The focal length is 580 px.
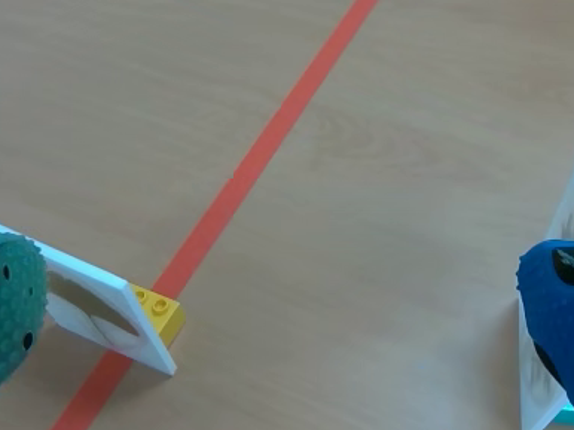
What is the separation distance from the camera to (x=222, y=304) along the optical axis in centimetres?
38.2

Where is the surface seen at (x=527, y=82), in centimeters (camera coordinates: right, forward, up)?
(19.7, 46.8, 10.9)

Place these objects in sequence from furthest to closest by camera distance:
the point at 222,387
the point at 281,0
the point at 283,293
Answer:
the point at 281,0 → the point at 283,293 → the point at 222,387

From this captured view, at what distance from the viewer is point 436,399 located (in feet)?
1.062

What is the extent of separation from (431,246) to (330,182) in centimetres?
9.1

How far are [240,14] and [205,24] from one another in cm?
3.4

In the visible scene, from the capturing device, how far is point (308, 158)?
449 millimetres

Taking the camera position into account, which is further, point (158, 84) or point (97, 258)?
point (158, 84)

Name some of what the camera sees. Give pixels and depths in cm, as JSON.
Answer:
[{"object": "fan-leaf card", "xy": [76, 301], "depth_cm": 32.3}]

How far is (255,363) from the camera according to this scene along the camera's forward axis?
0.353 metres

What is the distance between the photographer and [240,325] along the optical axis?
37.0 cm

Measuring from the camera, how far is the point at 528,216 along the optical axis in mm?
389

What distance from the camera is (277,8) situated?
0.572 m

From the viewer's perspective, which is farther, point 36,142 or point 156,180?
point 36,142

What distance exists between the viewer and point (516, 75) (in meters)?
0.475

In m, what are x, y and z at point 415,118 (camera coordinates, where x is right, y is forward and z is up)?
(0.102, 0.460, 0.077)

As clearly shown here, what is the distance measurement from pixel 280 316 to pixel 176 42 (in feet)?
1.015

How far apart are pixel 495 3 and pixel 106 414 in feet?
1.558
